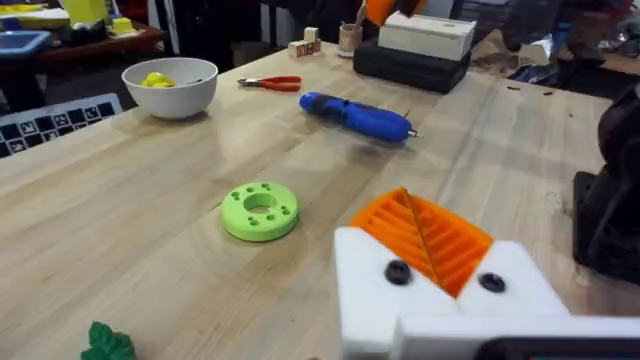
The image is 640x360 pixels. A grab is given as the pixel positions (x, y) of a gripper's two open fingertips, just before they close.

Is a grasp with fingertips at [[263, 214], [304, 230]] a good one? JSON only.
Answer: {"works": true}

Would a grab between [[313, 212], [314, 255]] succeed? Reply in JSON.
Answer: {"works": false, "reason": "misses"}

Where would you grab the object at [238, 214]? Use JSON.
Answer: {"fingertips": [[260, 209], [277, 253]]}

